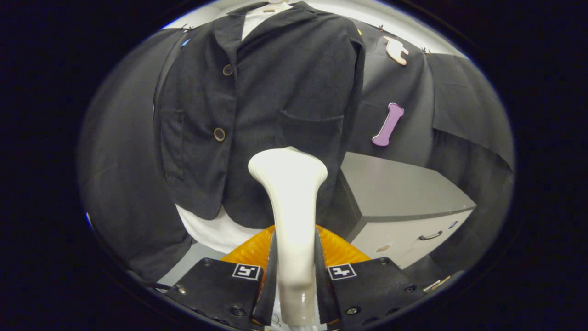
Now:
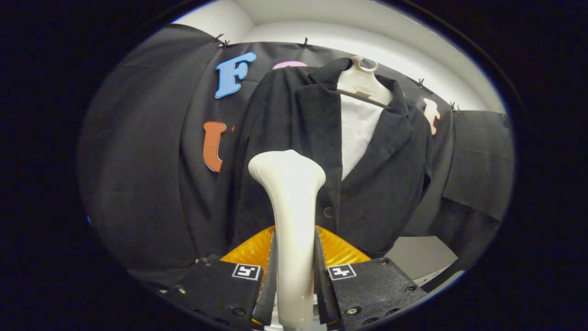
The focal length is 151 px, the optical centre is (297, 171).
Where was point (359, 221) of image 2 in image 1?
[262, 75]
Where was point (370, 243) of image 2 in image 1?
[291, 105]
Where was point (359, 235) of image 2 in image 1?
[268, 93]
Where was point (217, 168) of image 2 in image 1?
hidden
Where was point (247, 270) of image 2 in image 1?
on the gripper
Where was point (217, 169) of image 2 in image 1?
hidden
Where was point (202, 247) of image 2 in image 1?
hidden
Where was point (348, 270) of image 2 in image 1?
on the gripper
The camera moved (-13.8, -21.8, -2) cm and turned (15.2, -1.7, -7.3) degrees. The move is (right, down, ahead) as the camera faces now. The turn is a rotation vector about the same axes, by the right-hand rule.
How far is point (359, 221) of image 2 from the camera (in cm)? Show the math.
Match in image 1: (262, 75)
Lens distortion: too large to triangulate
Depth ≈ 23.7 cm
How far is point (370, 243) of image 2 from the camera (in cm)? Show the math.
Match in image 1: (291, 105)
Lens distortion: too large to triangulate
Depth ≈ 24.2 cm
